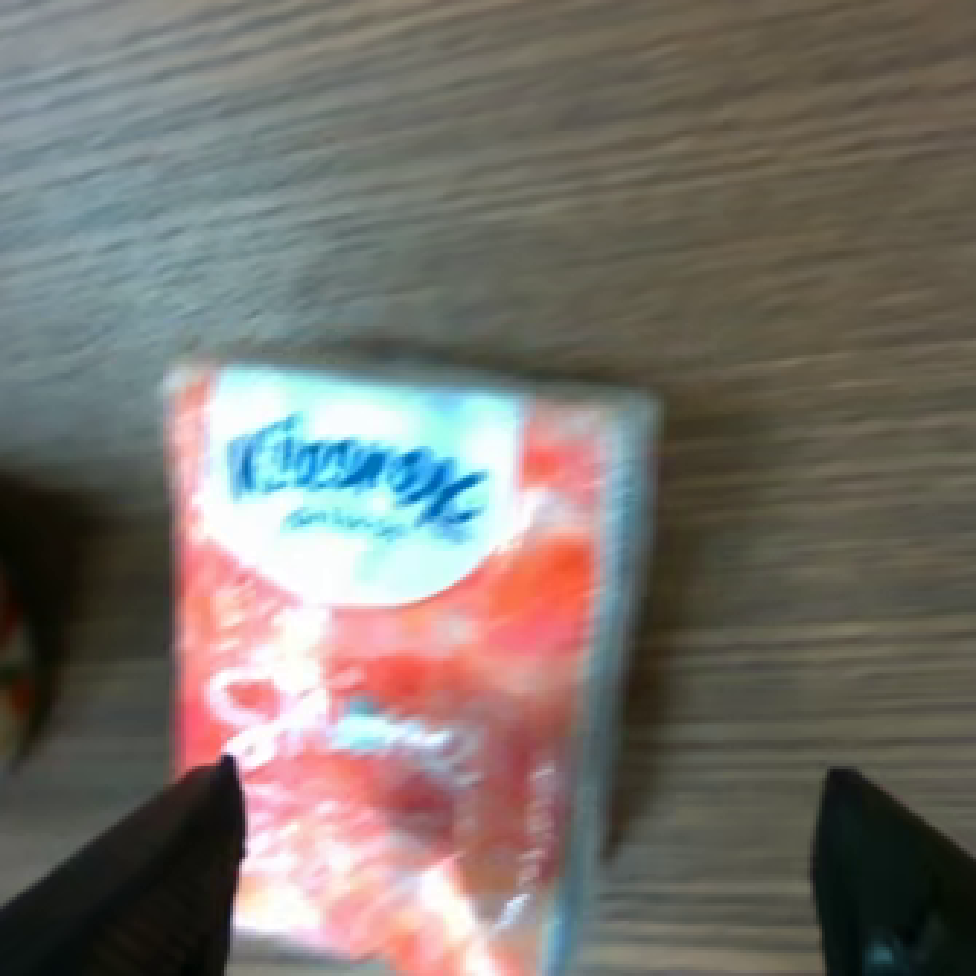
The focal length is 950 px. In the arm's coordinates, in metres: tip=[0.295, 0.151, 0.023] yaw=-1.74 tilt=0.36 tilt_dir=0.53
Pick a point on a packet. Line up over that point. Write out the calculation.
Packet: pixel (409, 502)
Where the gripper would land: (549, 763)
Error right in the image: about -0.015 m
Error up in the image: about 0.030 m
Image right, in the arm's axes = (cos(yaw), sin(yaw)) = (cos(-1.74), sin(-1.74)) = (-0.168, -0.986)
Image up, in the arm's axes = (-sin(yaw), cos(yaw)) = (0.986, -0.168)
Move = error right * image right + error up * image up = -0.015 * (-0.168, -0.986) + 0.030 * (0.986, -0.168) = (0.032, 0.010) m
New position = tip + move = (0.295, 0.151) + (0.032, 0.010) = (0.327, 0.161) m
Distance to move = sqrt(0.032^2 + 0.010^2) = 0.034 m
Lined up before the move (within 0.02 m)? 0.034 >= 0.02, so no
